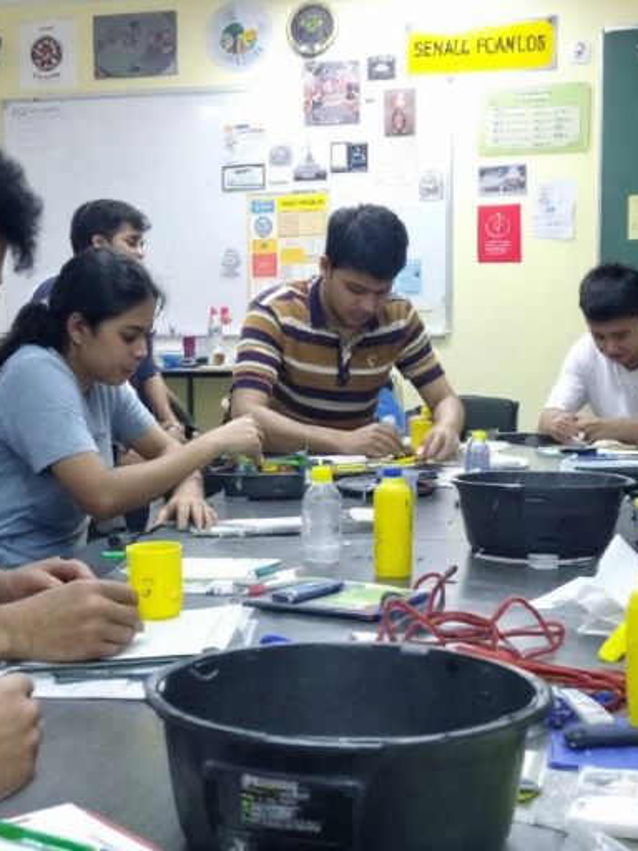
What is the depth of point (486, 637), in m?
1.367
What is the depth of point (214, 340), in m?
5.422
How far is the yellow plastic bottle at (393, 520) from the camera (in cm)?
176.5
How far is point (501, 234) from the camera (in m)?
5.203
